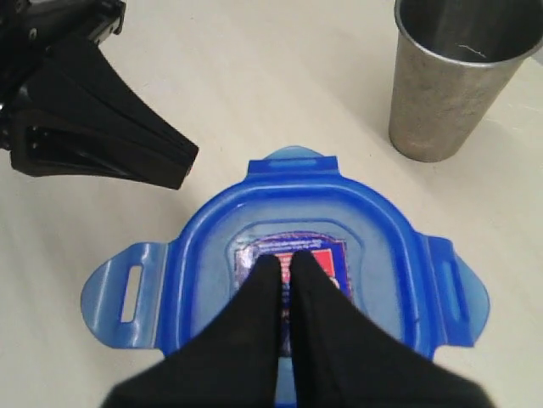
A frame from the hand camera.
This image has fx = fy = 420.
> Does the spot at column 533, row 85 lie beyond 20 centimetres of the camera? Return a boolean.
True
> What is the Euclidean distance between the spot at column 138, row 55 and the spot at column 228, row 374? (Unit: cm) No need to be exact. Don't use digits.
Forty-five centimetres.
> Could you check if the spot at column 227, row 341 is closer to the camera than 4 centimetres? Return a boolean.
False
> Distance of the spot at column 501, row 201 from the lens? (Unit: cm) No need to be exact. Don't use digits.
Thirty-four centimetres.
> checking depth order, the spot at column 73, row 258 or the spot at column 228, row 374 nearer the camera?
The spot at column 228, row 374.
> From where this photo was taken, how far away is the spot at column 440, row 153? (Unit: cm) No need to be exact. Don't use digits.
Thirty-five centimetres.
